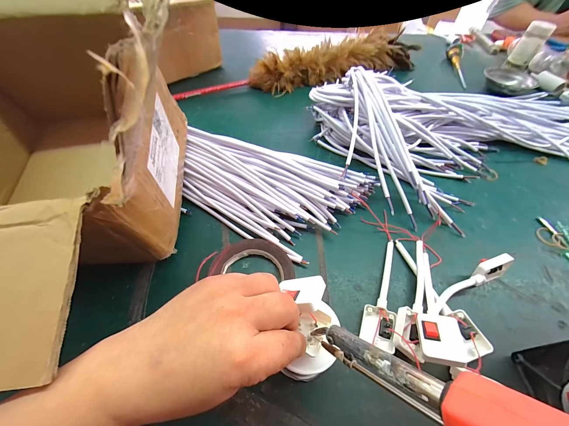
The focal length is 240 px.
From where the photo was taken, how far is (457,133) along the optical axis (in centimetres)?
53.2

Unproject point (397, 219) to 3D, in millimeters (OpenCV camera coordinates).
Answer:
(183, 10, 395)

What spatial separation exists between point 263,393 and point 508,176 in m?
0.560

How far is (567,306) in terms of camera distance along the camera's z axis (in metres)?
0.318

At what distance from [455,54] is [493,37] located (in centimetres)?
27.3

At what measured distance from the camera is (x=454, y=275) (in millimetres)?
339

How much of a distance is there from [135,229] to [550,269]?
0.544 metres

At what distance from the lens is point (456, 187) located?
1.462 feet

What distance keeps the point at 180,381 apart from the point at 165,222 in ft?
0.639

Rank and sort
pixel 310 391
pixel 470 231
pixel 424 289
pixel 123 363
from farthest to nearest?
pixel 470 231 > pixel 424 289 > pixel 310 391 > pixel 123 363

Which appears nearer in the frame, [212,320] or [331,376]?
[212,320]

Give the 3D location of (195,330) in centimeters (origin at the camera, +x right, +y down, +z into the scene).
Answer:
(-5.5, 7.3, 15.1)

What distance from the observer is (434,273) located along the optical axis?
1.132ft

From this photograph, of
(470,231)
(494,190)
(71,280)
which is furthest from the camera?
(494,190)

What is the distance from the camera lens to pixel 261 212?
1.219 ft

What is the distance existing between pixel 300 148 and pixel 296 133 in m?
0.054

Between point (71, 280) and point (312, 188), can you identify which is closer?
point (71, 280)

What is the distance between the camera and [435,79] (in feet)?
2.382

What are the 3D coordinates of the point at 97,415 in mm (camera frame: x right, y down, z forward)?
(-105, 113, 137)

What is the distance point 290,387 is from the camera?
255 mm

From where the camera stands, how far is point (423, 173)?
0.466 meters

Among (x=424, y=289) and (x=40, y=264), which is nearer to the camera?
(x=40, y=264)

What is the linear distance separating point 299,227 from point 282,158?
12.7 cm
